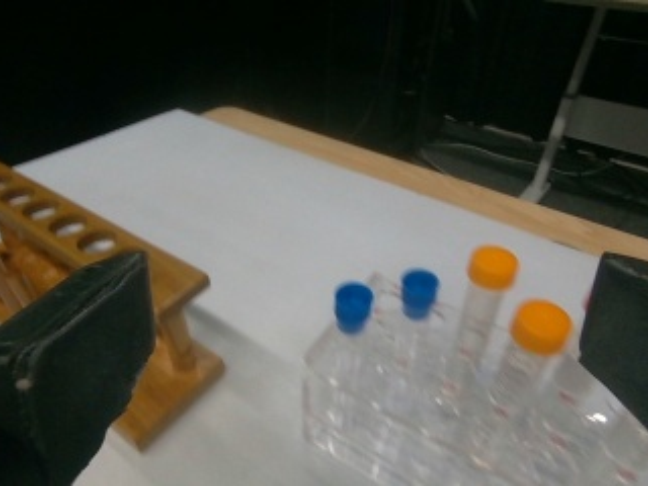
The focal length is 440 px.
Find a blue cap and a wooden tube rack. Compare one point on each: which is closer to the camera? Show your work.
Blue cap: at (353, 298), depth ≈ 18.3 cm
Wooden tube rack: at (57, 237), depth ≈ 26.0 cm
Depths: 18.3 < 26.0
Answer: blue cap
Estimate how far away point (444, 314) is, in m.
0.24
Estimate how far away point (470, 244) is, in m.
0.41
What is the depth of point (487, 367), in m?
0.21
